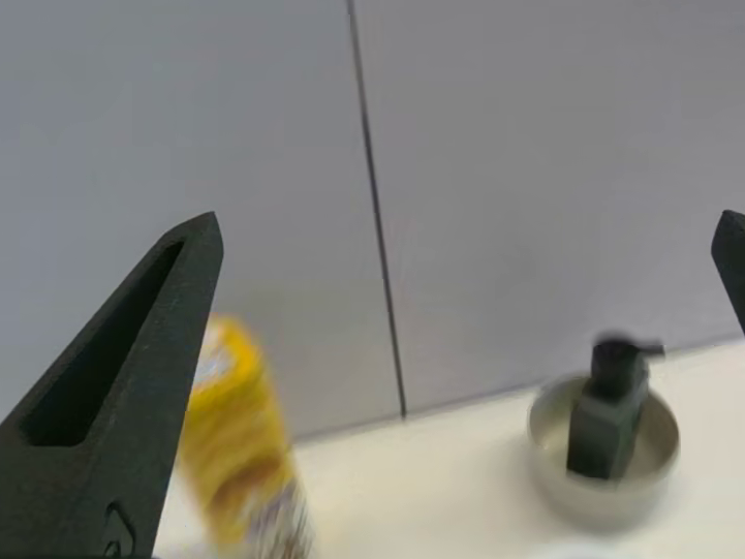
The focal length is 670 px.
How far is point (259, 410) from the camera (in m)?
0.384
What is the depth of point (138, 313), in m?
0.096
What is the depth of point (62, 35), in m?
0.362
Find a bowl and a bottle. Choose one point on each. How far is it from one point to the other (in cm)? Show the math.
Bowl: pixel (606, 491), depth ≈ 48.4 cm
Bottle: pixel (609, 411), depth ≈ 46.0 cm
Difference across the image ≈ 6.4 cm
Depth difference = 48.4 − 46.0 = 2.4 cm
Straight-line distance = √(difference across the image² + depth difference²) = √(6.4² + 2.4²) = 6.8 cm
